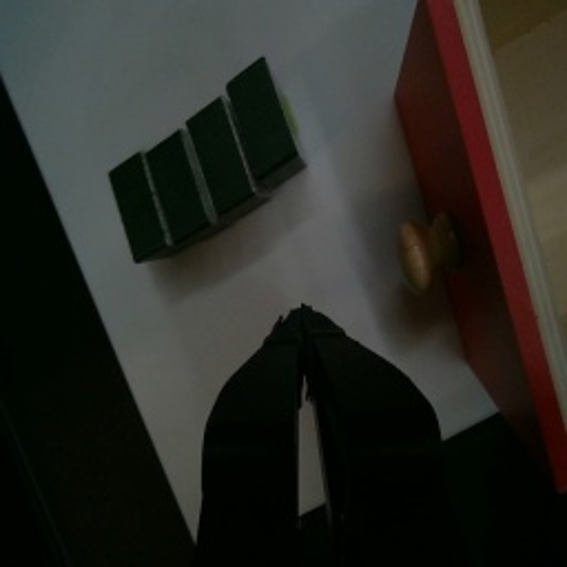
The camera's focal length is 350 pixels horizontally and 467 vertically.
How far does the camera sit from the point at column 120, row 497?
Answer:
9.5 inches.
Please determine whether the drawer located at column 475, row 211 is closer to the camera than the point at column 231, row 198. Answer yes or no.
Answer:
Yes.
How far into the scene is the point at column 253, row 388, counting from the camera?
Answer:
3.4 inches.
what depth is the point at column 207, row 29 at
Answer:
7.9 inches.
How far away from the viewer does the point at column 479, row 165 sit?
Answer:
3.5 inches.
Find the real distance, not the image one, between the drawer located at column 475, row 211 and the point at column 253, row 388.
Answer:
2.8 inches.
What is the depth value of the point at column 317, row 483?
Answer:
8.5 inches.
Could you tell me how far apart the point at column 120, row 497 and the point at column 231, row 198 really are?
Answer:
7.2 inches.
